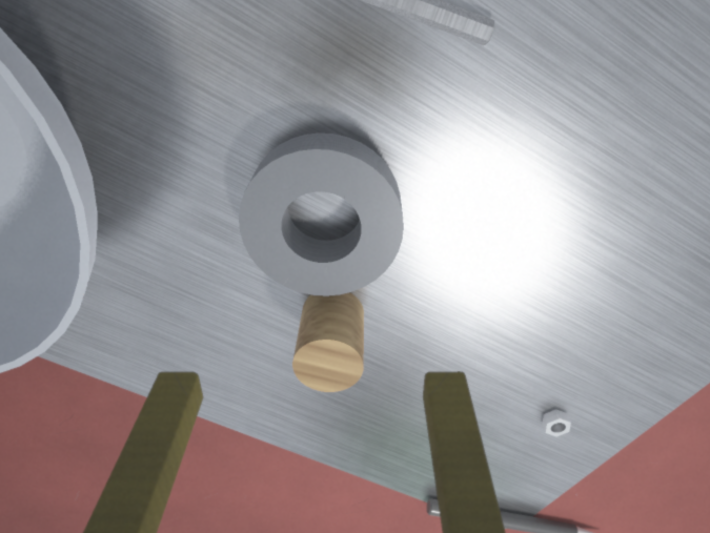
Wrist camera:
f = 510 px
Operator: Seen from the camera, which is farther off, the nut at pixel (556, 423) or the cylinder at pixel (330, 343)?
Robot: The nut
Operator: Which is nearest the camera out of the surface at (438, 35) and the surface at (271, 456)?
Robot: The surface at (438, 35)
Operator: What's the distance from my viewpoint to the surface at (416, 400)?
Robot: 28.0 centimetres
Operator: what's the gap in depth from the surface at (642, 432) to the surface at (413, 521)
Robot: 5.3 centimetres
Operator: The pen at pixel (531, 525) is how far from the camera?
Robot: 32.7 centimetres
Operator: Find the real distance, not the image one, between the surface at (0, 450) and the pen at pixel (531, 525).
Robot: 33.4 centimetres
Operator: how far is the cylinder at pixel (330, 343) from the nut at pixel (556, 423) in real life
Robot: 15.6 centimetres
